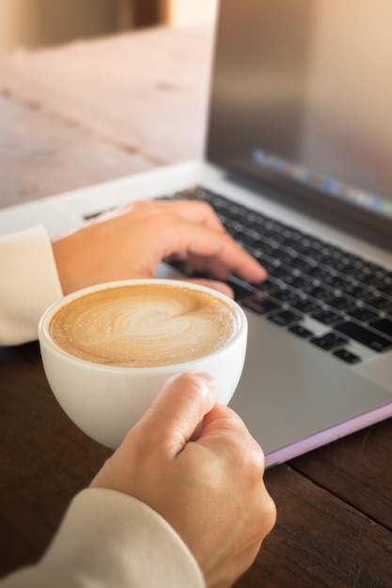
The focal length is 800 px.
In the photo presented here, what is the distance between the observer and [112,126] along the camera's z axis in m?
1.30

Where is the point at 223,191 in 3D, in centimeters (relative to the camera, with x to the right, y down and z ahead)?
(3, -13, 101)

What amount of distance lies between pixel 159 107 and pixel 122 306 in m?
0.93

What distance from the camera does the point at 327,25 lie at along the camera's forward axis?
0.91 meters

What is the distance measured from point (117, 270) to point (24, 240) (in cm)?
9

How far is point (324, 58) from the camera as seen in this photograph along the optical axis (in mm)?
922

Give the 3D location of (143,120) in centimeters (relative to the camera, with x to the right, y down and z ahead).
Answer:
(-9, -29, 133)

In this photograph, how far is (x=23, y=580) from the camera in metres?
0.33

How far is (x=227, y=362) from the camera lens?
46cm

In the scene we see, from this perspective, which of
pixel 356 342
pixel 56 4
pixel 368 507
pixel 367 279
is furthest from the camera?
pixel 56 4

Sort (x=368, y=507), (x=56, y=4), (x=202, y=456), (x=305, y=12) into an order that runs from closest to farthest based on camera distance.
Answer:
(x=202, y=456), (x=368, y=507), (x=305, y=12), (x=56, y=4)

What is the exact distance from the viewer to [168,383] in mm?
431

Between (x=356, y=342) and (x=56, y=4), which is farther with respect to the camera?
(x=56, y=4)

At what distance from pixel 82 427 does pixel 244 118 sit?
2.10 ft

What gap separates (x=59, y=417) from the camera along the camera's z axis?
1.74 feet

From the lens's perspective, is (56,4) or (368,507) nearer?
(368,507)

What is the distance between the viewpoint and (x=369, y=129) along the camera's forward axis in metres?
0.88

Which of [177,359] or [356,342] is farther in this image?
[356,342]

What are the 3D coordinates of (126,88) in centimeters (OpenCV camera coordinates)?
(-13, -37, 146)

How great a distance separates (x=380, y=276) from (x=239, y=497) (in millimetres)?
429

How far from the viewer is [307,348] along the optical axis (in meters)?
0.64

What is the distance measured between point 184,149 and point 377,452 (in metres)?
0.77

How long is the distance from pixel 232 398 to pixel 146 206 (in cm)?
30
